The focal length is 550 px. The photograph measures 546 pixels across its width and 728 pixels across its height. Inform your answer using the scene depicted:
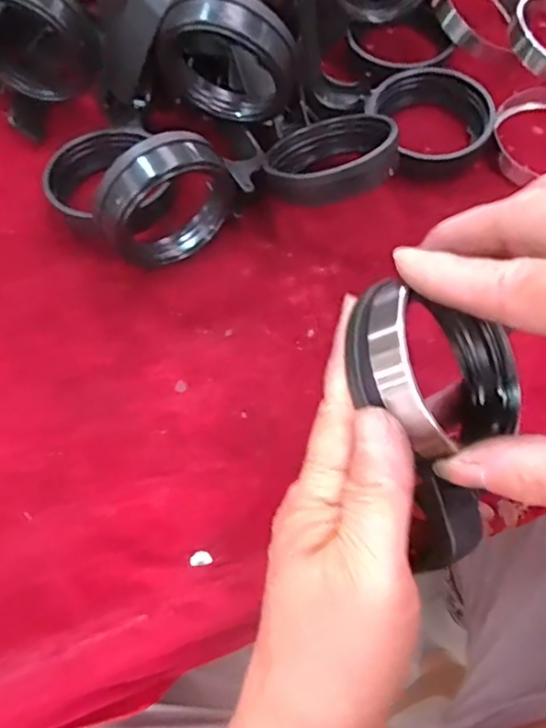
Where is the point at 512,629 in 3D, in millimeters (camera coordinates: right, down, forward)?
(164, 182, 361)

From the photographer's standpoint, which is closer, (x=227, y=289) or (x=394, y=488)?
(x=394, y=488)

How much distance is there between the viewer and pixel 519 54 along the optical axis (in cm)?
35.6

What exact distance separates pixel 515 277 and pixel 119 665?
0.716 feet

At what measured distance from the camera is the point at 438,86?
341 millimetres

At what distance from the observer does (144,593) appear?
24.1cm

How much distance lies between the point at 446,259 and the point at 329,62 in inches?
10.79

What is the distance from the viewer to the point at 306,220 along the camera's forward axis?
32.3 centimetres

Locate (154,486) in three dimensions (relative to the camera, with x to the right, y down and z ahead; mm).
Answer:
(-56, 59, 261)

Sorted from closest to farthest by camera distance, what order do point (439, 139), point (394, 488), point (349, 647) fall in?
point (349, 647), point (394, 488), point (439, 139)

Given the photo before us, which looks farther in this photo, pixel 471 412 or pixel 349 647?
pixel 471 412

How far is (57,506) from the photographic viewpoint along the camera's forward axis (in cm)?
25.9

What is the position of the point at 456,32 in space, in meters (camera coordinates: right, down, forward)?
(0.114, -0.204, 0.354)

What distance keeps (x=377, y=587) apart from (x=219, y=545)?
12.1 cm

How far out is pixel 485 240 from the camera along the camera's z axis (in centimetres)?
17.2

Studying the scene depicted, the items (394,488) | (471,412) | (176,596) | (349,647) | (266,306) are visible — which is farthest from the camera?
(266,306)

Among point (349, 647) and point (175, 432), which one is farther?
point (175, 432)

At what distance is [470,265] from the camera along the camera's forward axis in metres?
0.162

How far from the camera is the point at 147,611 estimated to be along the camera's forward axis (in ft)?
0.781

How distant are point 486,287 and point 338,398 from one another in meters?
0.056

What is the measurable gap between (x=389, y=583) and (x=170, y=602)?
0.131 m

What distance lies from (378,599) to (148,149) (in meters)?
0.231

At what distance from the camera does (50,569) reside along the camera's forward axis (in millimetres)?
244
